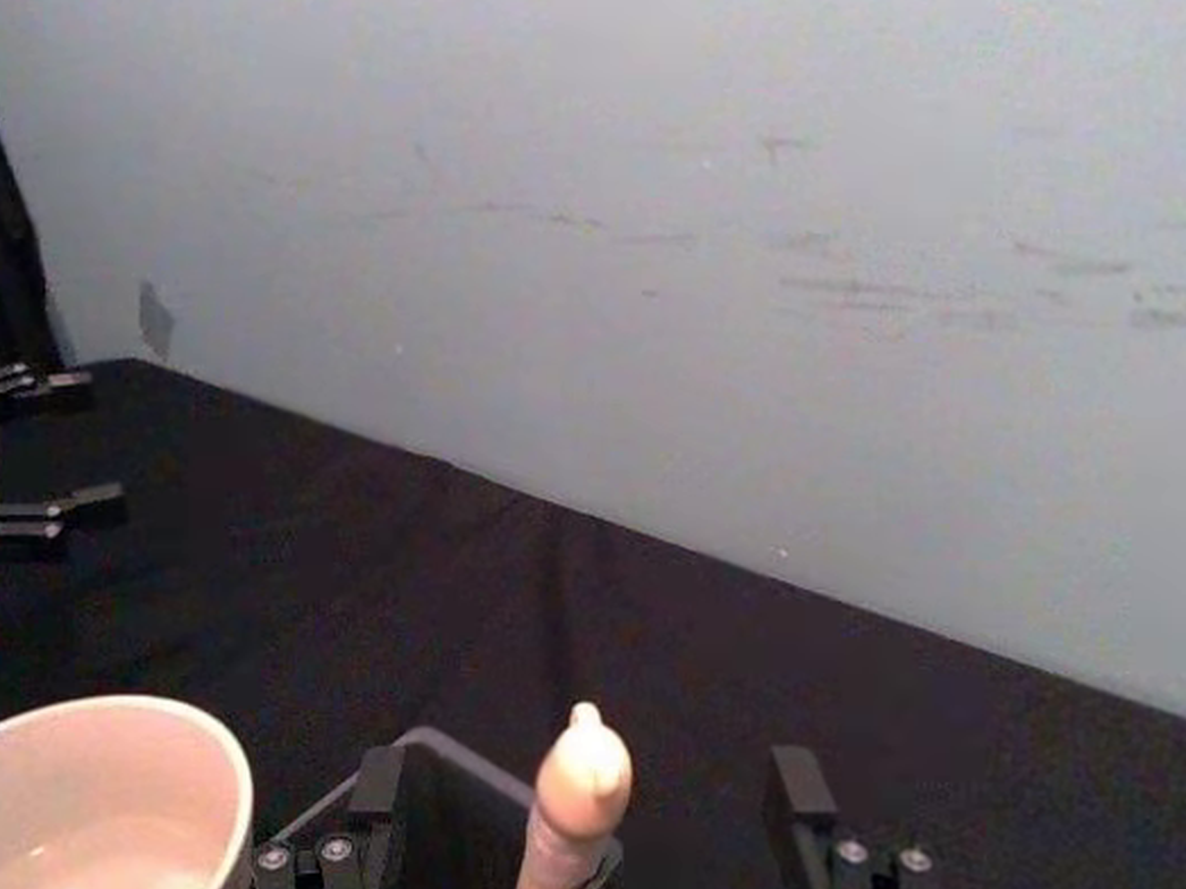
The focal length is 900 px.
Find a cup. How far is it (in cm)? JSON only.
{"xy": [32, 878], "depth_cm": 30.8}
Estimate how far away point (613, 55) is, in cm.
41.4
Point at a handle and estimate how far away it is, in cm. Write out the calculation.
Pixel: (574, 819)
Opposite edges: (528, 829), (606, 845)
Span in pixels = √((606 − 528)² + (845 − 829)²) = 80 px
True span ≈ 1.5 cm
Distance from the camera = focal length × true span / span in pixels = 900 × 1.5 / 80 = 16.9 cm
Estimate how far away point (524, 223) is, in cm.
49.1
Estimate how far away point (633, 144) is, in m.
0.427
